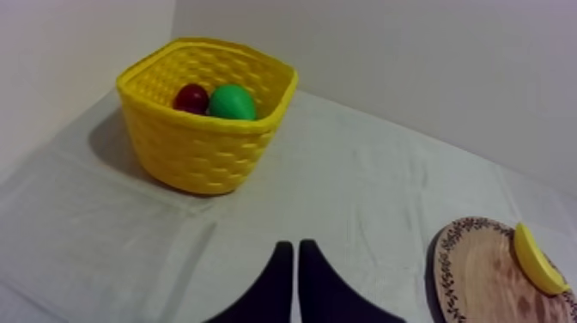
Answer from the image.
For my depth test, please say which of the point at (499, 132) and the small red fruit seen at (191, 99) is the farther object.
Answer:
The point at (499, 132).
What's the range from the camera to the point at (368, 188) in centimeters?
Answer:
46.1 centimetres.
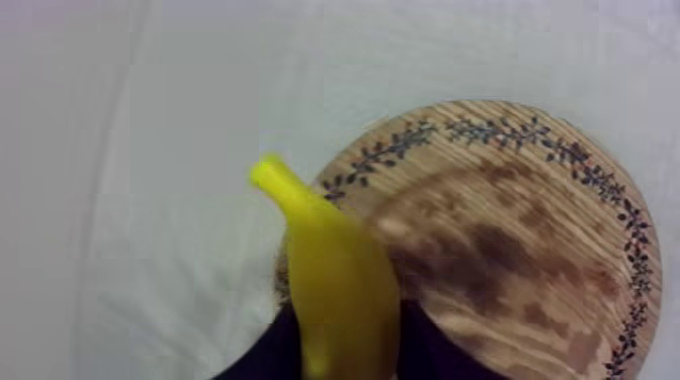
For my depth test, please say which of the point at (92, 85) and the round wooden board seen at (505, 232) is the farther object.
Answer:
The point at (92, 85).
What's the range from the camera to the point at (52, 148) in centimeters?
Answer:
34.5 centimetres.
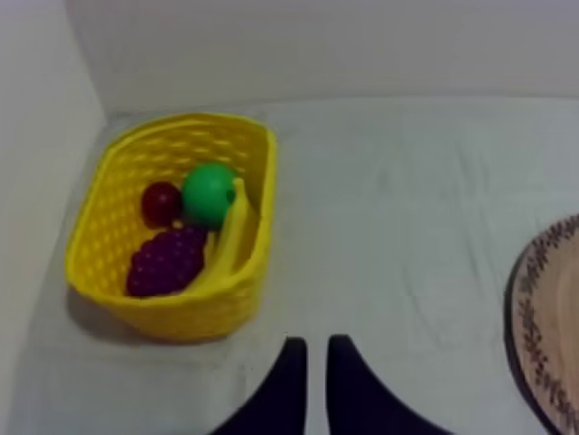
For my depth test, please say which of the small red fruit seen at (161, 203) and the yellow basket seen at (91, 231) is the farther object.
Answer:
The small red fruit.
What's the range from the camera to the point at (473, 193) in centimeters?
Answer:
49.8 centimetres.
